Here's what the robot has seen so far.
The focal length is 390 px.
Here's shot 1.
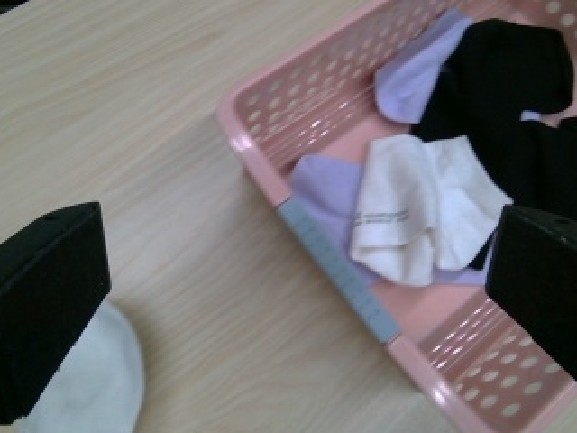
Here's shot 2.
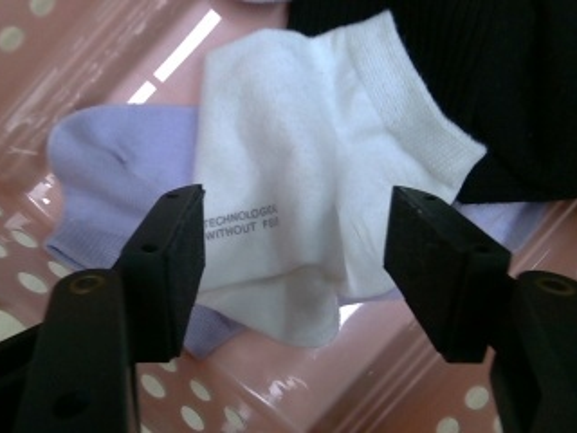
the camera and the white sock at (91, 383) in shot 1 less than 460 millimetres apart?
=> yes
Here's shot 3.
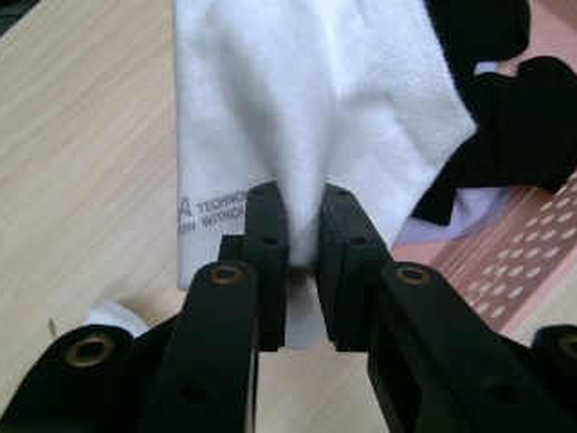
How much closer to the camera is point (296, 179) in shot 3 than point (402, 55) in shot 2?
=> 20 millimetres
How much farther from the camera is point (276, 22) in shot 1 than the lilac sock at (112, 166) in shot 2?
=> 185 millimetres
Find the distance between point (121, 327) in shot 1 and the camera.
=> roughly 245 millimetres
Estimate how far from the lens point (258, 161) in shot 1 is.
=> roughly 194 millimetres
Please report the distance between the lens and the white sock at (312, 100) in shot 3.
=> roughly 111 millimetres
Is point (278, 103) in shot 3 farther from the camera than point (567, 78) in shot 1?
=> no
